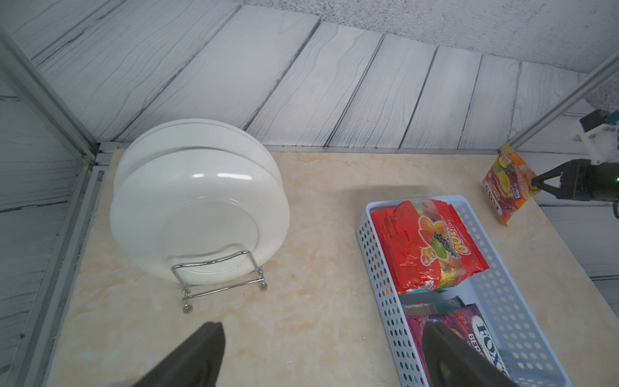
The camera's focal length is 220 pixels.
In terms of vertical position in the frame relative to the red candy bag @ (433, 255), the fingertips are further down.
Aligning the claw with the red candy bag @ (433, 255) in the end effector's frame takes 7.2 inches to the right and 5.2 inches down.
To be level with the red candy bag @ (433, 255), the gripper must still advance 8.2 inches.
